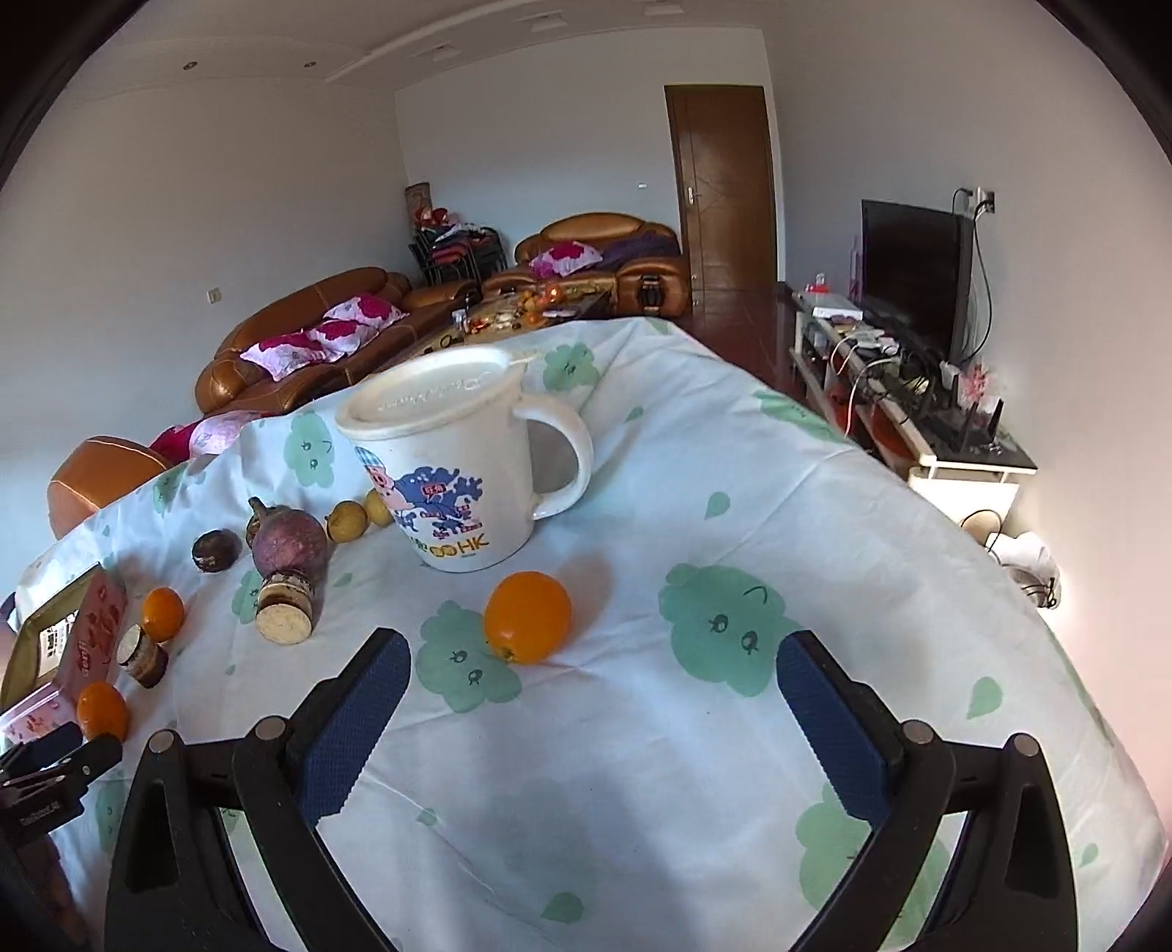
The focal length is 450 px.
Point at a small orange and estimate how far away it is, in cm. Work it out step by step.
Location: (527, 615)
Endpoints: (528, 571), (528, 664)
Size in the image = 664 - 571 = 93 px
Actual size ≈ 3.8 cm
Distance = focal length * actual size / size in the image = 450 * 3.8 / 93 = 18.4 cm
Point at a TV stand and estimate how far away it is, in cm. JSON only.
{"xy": [953, 439], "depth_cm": 77.3}
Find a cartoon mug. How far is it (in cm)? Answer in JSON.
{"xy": [458, 469], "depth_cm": 19.3}
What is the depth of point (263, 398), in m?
1.679
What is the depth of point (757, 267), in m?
3.621
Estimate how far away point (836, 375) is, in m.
1.505
